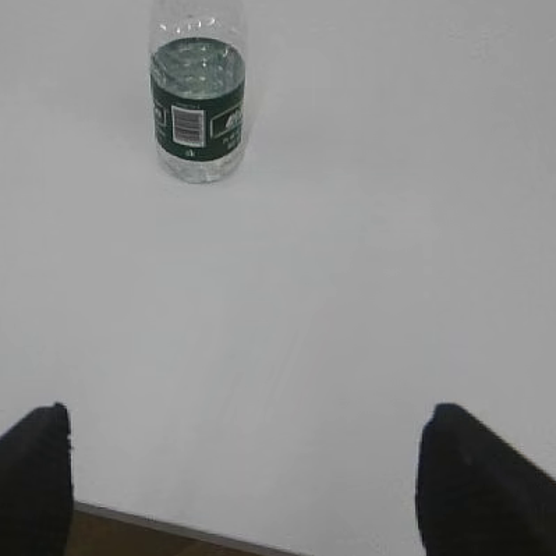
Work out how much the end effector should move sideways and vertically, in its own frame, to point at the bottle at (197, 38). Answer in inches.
0.7 in to the left and 1.6 in up
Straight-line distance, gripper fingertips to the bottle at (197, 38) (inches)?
12.1 in
